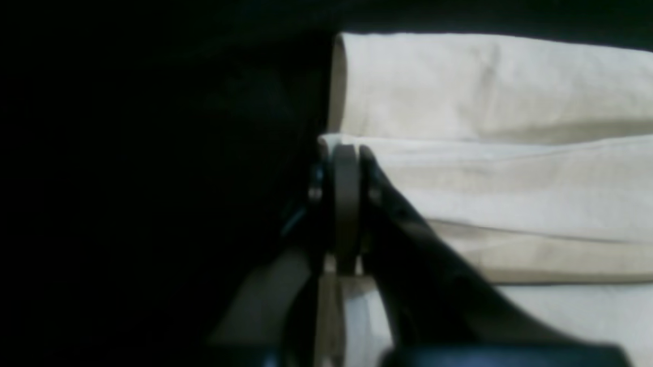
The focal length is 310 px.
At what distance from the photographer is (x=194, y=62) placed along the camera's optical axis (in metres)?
0.146

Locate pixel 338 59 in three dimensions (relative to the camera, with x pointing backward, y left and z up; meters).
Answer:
(-0.136, -0.005, 0.055)

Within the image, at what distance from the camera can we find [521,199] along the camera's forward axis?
0.133m

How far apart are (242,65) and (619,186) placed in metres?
0.181

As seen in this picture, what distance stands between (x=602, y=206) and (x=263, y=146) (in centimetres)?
15.7

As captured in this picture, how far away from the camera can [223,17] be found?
0.143m

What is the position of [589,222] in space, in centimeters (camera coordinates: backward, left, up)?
(-13.3, -11.9, -1.8)

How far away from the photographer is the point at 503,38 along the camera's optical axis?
13.1cm

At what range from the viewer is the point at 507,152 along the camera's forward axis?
13.3 cm

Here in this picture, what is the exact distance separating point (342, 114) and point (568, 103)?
9.8cm

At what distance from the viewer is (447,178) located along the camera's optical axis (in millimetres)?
131

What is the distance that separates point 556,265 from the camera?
136 millimetres

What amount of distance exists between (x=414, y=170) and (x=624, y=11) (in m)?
0.119

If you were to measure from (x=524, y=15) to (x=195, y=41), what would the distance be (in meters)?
0.150

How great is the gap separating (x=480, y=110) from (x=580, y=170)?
5.4 centimetres

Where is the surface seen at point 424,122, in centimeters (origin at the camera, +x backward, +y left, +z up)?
(-13.3, -4.3, 2.7)

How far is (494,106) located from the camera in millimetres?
130

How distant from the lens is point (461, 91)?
0.426 feet
